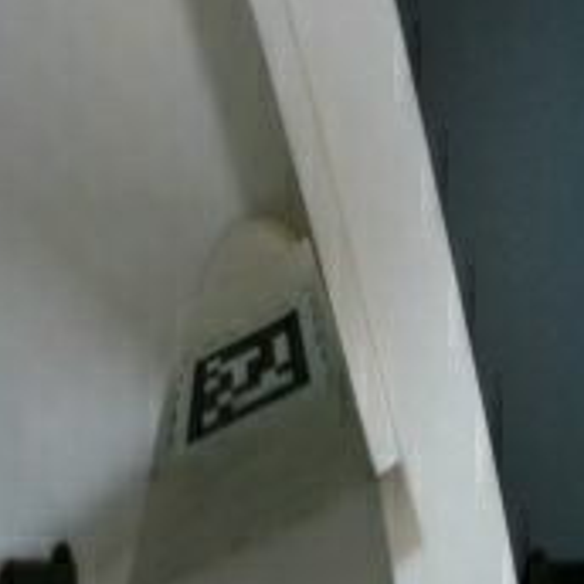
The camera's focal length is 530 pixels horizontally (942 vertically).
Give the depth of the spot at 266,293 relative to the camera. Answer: ~4.5 inches.
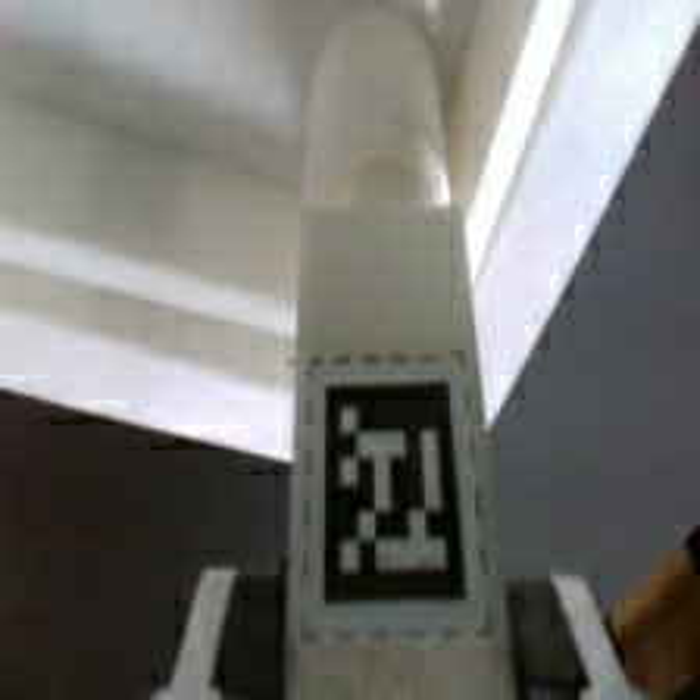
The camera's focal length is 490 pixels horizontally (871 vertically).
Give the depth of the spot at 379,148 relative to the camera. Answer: ~3.6 inches.
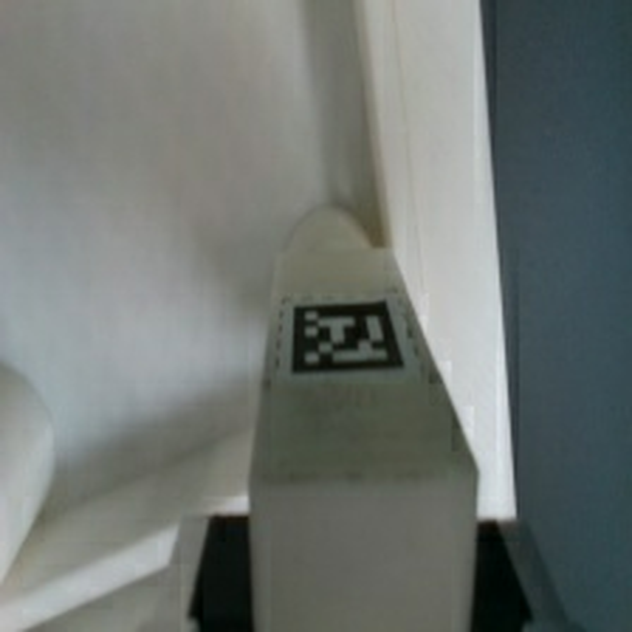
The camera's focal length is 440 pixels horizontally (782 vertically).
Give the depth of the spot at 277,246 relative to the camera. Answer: ~5.8 inches.
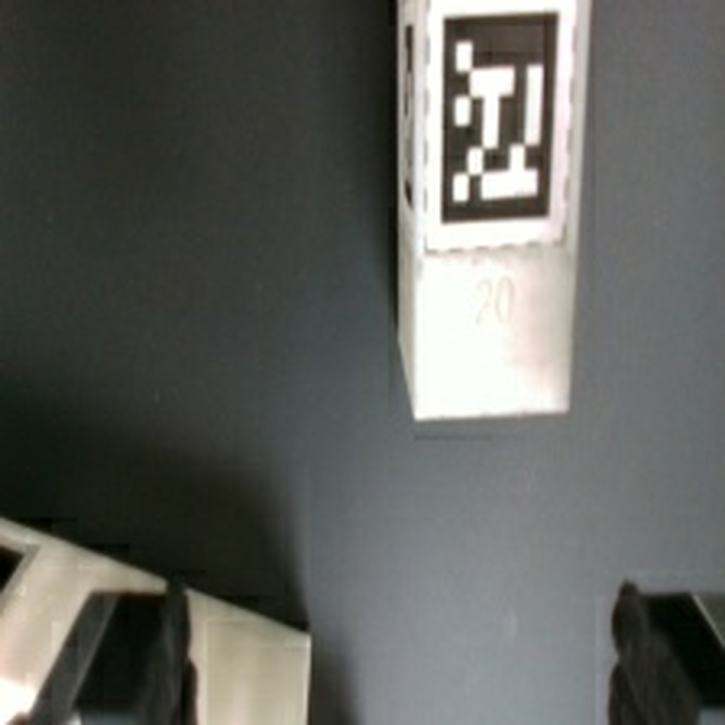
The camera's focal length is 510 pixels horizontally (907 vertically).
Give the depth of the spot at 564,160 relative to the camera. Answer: ~3.6 inches.
